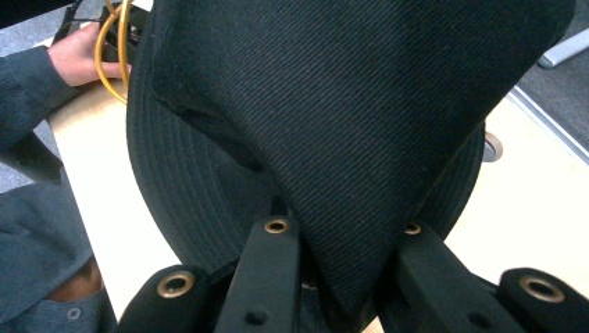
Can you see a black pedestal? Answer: Nope
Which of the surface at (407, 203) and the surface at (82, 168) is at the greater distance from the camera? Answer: surface at (82, 168)
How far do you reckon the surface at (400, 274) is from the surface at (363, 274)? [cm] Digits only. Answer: 0.9
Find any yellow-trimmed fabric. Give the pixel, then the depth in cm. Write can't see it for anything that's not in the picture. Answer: can't see it
